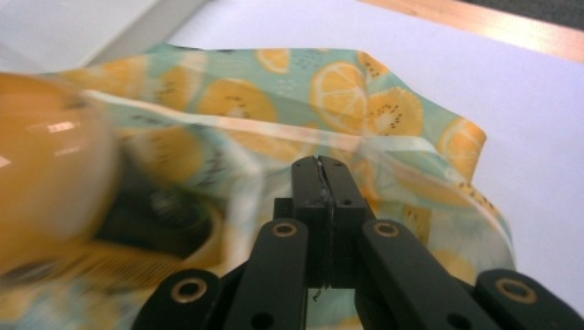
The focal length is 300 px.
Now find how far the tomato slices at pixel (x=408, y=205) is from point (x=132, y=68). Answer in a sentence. I'd need a view that shows the tomato slices, and this one doesn't.
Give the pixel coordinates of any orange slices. (x=358, y=88)
